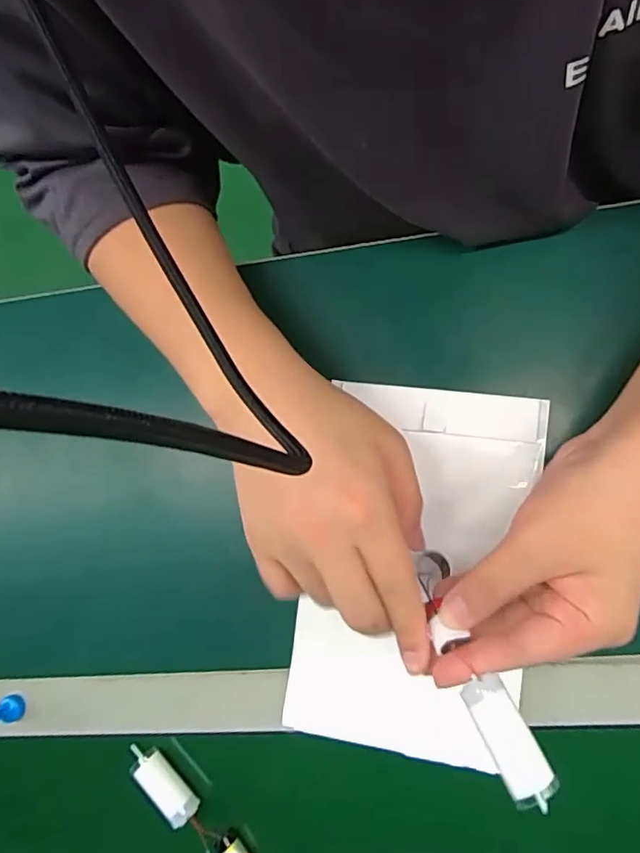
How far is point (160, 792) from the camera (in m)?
0.360
